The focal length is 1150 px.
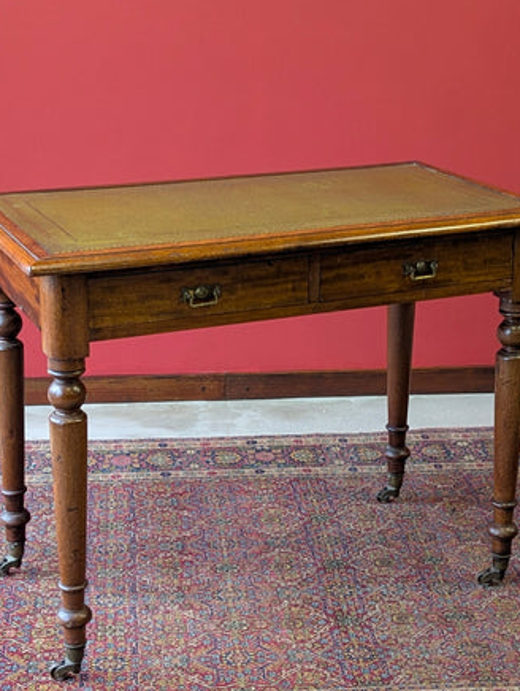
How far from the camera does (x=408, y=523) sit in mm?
2983

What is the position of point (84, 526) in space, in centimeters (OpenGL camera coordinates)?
(-34, -36, -228)

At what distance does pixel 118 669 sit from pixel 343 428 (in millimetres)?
1393

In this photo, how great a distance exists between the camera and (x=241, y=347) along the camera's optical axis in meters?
3.81

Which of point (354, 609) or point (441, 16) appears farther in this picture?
point (441, 16)

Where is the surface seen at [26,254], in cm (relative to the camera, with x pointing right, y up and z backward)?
(-42, 16, -206)

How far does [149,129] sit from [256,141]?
337 millimetres

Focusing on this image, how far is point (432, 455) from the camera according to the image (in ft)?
11.1

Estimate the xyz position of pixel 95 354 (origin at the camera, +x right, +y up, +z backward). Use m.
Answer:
(-0.53, -0.03, -3.75)

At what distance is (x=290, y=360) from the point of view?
12.6 feet

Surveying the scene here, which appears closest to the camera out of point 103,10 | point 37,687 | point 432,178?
point 37,687

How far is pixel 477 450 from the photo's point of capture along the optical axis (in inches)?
135

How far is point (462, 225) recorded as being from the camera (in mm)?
2352

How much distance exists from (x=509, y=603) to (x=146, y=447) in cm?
125

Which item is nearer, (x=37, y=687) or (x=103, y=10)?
(x=37, y=687)

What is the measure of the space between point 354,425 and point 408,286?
1270 millimetres

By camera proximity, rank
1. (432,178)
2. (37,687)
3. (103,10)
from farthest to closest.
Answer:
(103,10) > (432,178) > (37,687)

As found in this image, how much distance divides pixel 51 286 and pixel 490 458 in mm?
1737

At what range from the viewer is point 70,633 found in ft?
7.65

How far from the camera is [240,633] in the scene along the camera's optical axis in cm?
250

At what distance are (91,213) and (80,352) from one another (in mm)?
396

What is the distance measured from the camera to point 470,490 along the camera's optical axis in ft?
10.4

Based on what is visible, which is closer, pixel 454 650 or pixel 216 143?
pixel 454 650
